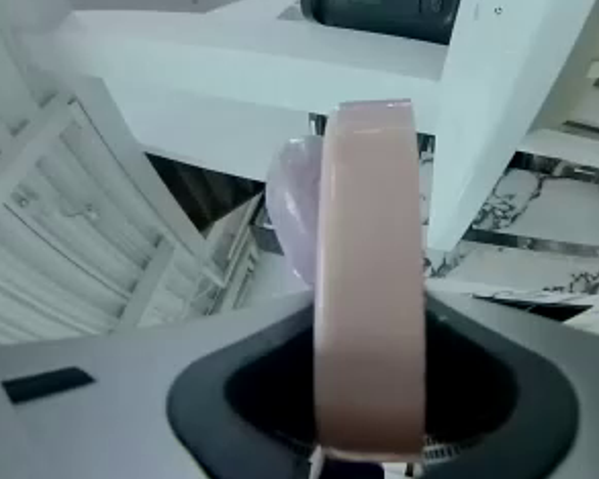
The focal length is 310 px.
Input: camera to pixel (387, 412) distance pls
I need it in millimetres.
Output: The camera is 81 millimetres from pixel (387, 412).
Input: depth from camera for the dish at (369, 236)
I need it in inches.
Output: Approximately 3.4 inches.
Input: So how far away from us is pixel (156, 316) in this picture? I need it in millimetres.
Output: Depth: 3674 millimetres.
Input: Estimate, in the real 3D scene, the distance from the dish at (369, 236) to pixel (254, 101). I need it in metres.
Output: I get 1.083 metres.
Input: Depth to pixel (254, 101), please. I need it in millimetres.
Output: Maybe 1042 millimetres.
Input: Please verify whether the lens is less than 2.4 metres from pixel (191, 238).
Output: No
